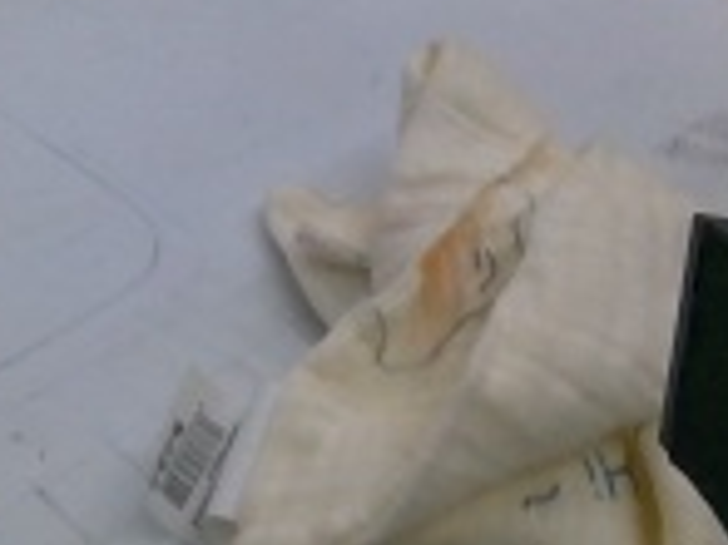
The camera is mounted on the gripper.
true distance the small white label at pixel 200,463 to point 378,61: 20.6 cm
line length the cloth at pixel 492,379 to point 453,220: 6.7 cm
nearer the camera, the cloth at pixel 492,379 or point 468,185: the cloth at pixel 492,379
